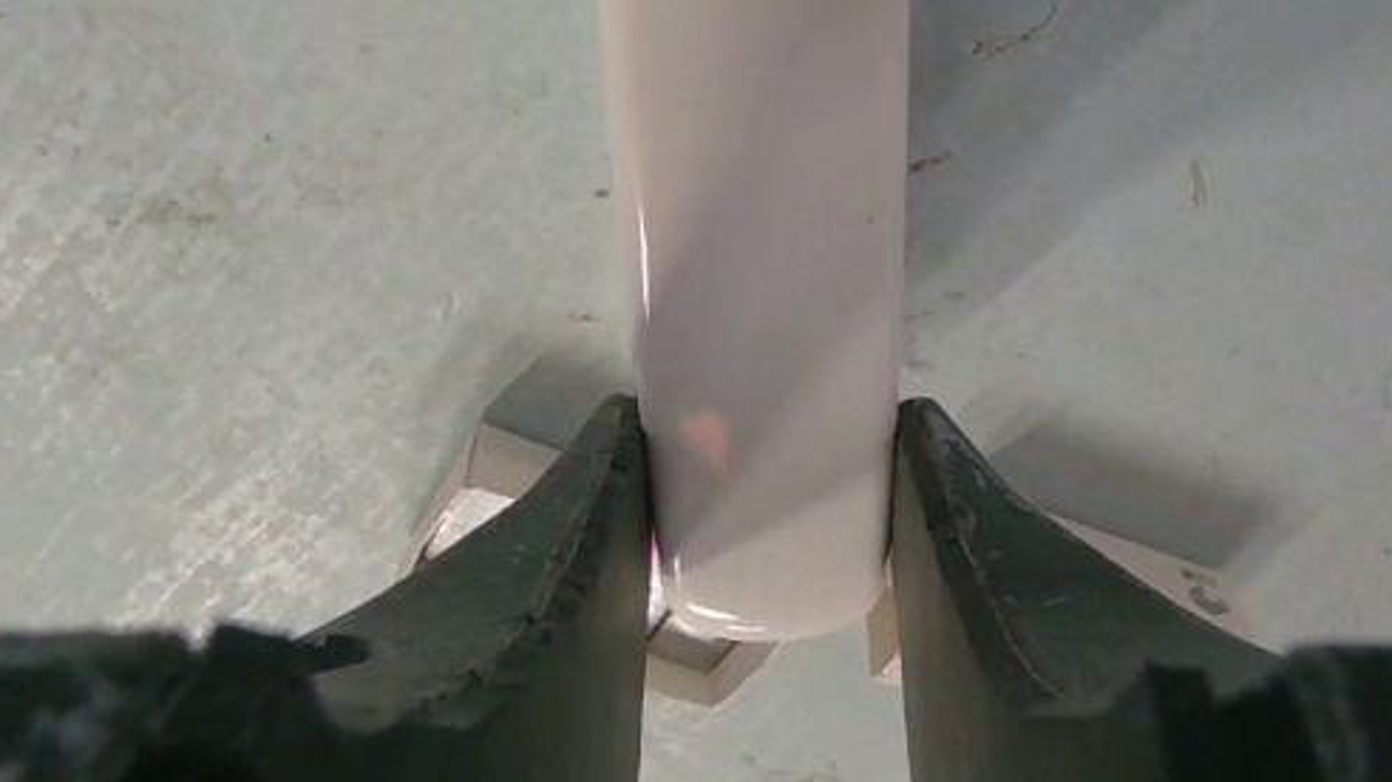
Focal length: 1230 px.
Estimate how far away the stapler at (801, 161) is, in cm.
11.4
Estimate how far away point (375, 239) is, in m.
0.158
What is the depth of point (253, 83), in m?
0.145
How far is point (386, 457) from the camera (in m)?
0.179
